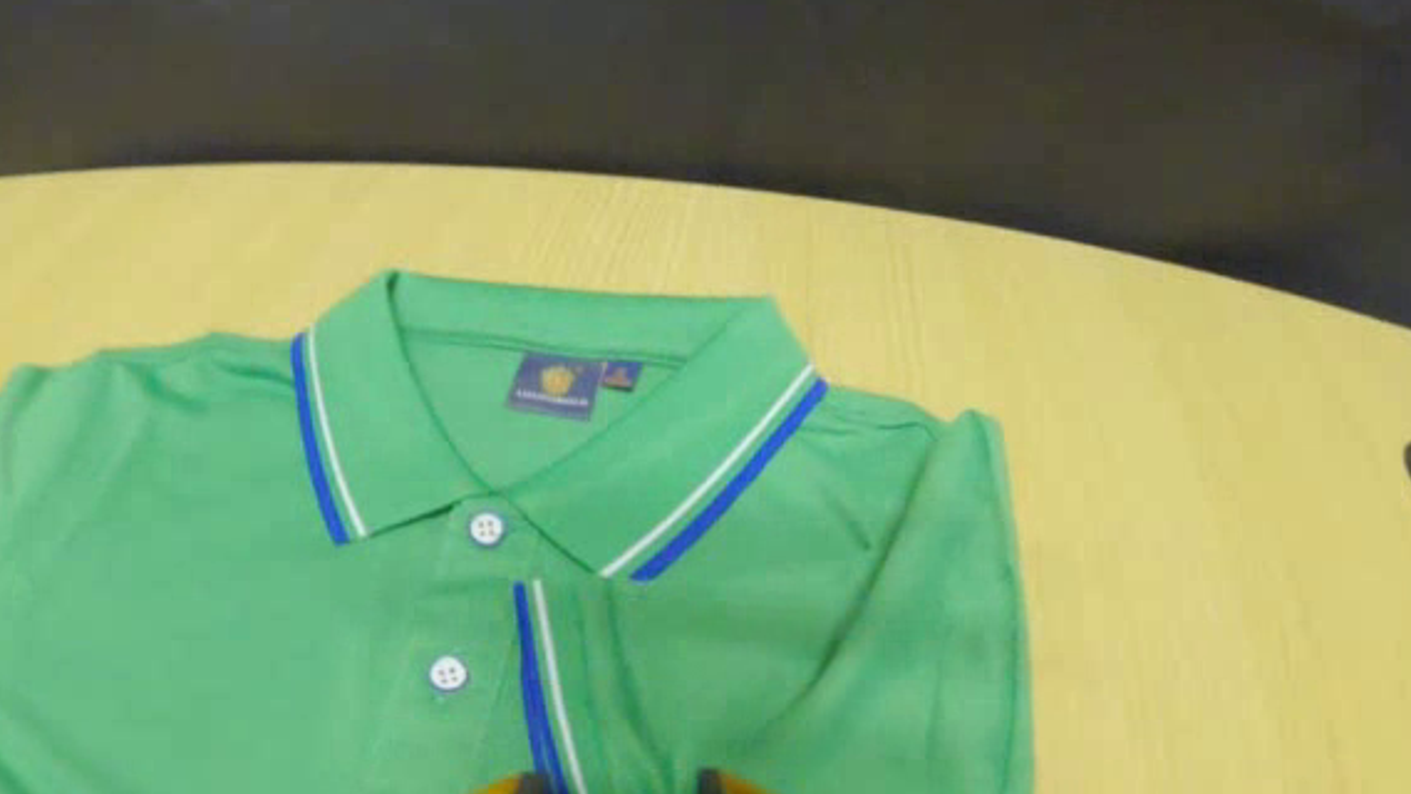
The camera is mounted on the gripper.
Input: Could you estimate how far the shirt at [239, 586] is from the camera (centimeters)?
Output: Estimated at 20.6 cm.
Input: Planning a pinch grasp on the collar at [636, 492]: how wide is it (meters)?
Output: That'd be about 0.156 m.
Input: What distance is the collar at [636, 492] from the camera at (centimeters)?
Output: About 23.0 cm.
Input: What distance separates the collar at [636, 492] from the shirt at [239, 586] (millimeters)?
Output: Estimated: 119 mm.
